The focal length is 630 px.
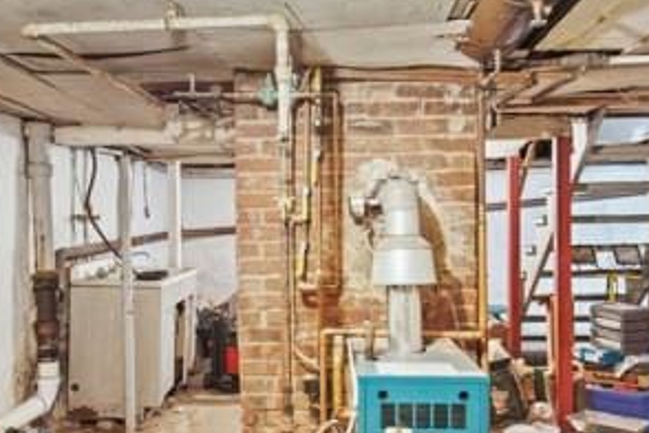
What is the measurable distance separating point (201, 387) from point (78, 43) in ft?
11.4

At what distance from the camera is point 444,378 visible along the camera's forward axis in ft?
6.51

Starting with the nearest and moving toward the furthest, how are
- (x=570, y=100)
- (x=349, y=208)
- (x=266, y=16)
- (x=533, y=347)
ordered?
(x=266, y=16)
(x=349, y=208)
(x=570, y=100)
(x=533, y=347)

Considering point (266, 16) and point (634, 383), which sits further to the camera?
point (634, 383)

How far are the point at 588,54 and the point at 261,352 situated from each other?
1.91m

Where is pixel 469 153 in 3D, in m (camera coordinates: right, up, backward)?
(0.64, 0.28, -2.82)

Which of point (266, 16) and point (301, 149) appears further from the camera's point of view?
point (301, 149)

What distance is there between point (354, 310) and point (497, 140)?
2035 mm

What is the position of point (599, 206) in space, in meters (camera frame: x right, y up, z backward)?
(2.31, 0.09, -5.37)

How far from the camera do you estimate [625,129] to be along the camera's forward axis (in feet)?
15.1

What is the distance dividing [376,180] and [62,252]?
2523mm

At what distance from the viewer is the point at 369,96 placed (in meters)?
2.82

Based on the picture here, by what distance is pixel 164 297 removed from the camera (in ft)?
14.6

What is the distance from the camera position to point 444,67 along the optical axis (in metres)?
2.75

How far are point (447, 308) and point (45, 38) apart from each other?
1.96 metres

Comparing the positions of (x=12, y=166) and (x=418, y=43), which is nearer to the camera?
(x=418, y=43)

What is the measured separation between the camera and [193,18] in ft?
6.95

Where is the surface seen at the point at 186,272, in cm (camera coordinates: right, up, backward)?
(-114, -46, -519)

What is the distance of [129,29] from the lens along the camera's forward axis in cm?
216

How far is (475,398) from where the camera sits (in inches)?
77.4

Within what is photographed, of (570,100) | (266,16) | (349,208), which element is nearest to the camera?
(266,16)

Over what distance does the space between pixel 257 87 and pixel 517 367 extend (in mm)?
2640

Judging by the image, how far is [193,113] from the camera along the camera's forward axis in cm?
372
